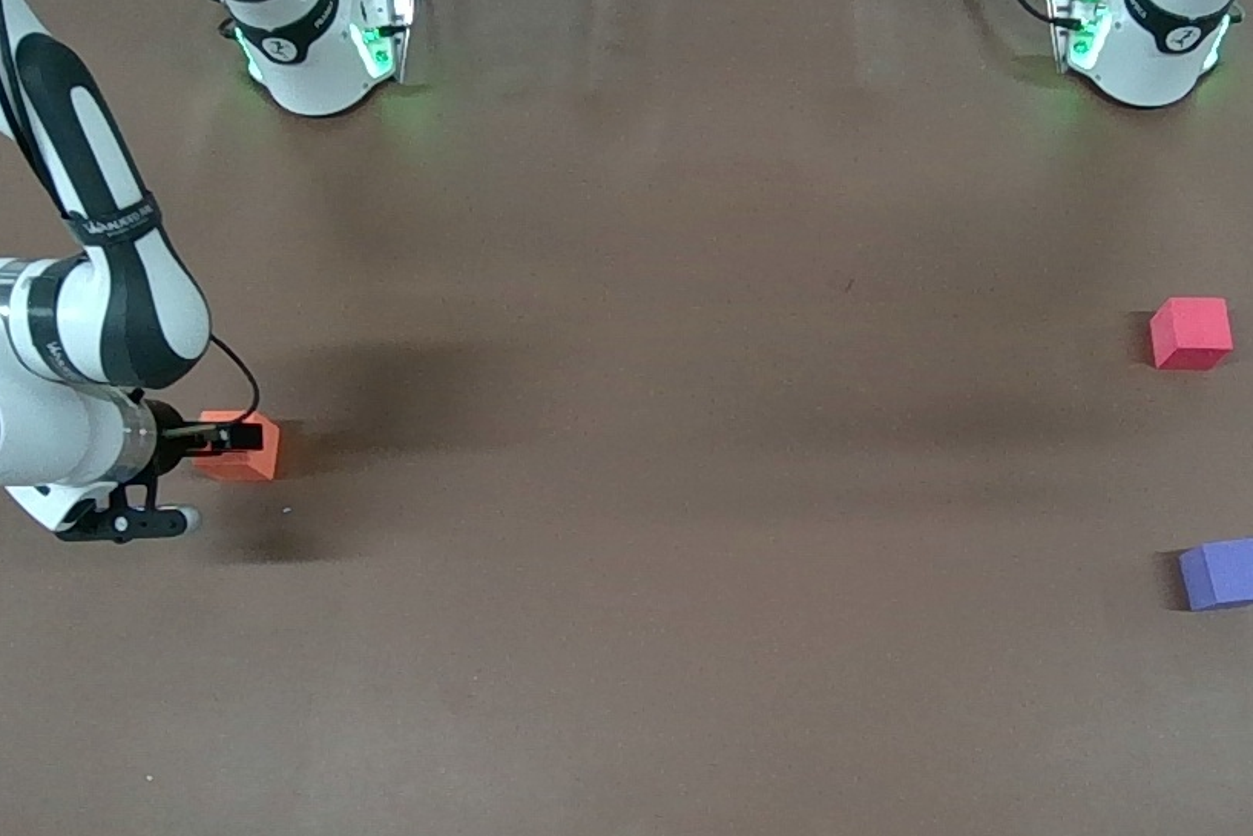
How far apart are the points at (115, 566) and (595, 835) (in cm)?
59.4
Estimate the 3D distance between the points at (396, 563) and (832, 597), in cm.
46.9
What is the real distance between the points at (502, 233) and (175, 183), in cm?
42.0
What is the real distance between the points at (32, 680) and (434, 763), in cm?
43.6
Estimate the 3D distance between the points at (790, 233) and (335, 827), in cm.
81.2
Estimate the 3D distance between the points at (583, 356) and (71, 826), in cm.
69.8
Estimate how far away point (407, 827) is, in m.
0.995
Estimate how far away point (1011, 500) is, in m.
1.098
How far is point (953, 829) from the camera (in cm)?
98.4
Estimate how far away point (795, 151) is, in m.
1.248
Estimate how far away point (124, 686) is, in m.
1.047
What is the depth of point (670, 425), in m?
1.137
